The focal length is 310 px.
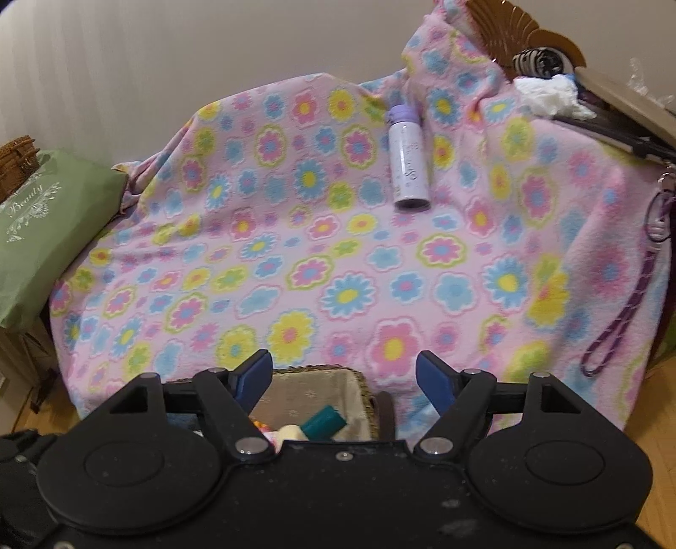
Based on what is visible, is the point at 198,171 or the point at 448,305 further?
the point at 198,171

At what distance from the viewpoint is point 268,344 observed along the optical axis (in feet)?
1.017

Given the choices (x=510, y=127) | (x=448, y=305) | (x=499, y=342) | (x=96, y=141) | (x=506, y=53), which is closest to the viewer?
(x=499, y=342)

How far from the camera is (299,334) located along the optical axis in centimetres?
31.4

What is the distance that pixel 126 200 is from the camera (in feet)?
1.963

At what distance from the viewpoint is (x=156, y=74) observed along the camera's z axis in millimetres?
514

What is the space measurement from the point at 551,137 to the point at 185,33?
0.735m

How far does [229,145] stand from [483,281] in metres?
0.529

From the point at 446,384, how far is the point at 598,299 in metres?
0.217

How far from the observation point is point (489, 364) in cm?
24.6

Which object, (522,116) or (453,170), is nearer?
(522,116)

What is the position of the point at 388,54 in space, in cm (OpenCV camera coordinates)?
(8.6, -46.4, 52.9)

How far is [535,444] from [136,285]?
575mm

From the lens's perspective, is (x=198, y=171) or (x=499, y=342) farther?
(x=198, y=171)

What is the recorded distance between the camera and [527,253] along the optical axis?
31.6cm

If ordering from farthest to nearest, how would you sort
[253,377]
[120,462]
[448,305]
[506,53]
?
1. [506,53]
2. [448,305]
3. [253,377]
4. [120,462]

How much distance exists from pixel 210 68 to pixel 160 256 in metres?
0.420

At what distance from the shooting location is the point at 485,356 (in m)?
0.252

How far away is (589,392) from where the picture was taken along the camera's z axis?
0.688 ft

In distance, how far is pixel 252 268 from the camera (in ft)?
1.515

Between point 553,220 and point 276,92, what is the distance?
1.768 feet

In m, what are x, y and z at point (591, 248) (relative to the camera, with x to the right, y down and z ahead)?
(0.205, -0.026, 0.206)

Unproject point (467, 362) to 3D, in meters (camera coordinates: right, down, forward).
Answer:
(0.105, 0.073, 0.256)
